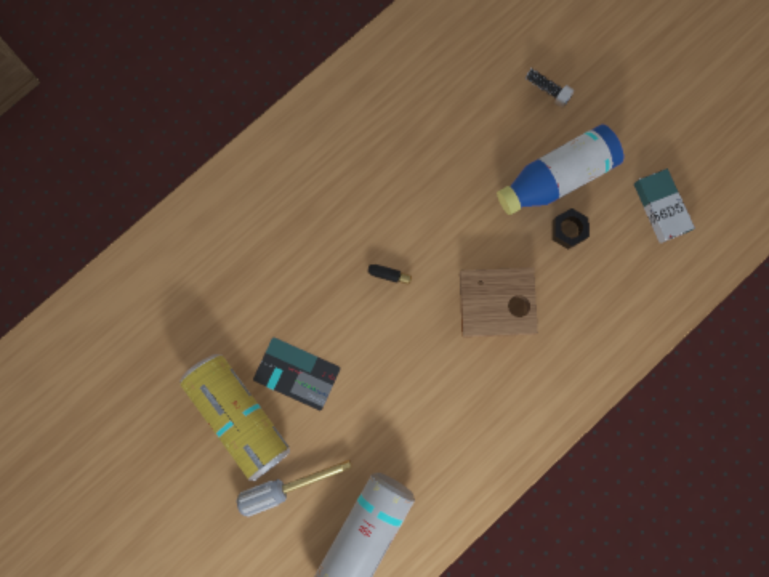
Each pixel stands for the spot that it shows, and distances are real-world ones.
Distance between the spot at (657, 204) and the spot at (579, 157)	10.9 centimeters
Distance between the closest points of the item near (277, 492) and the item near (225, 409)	0.9 centimeters
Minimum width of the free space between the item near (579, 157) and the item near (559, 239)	1.6 centimeters
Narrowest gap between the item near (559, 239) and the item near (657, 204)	7.1 centimeters
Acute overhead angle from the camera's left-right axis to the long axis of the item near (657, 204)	69 deg
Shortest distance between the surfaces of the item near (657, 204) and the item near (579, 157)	2.7 centimeters
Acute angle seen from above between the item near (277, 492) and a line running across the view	20 deg
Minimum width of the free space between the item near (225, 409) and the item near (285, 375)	1.5 centimeters
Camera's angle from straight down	8 deg
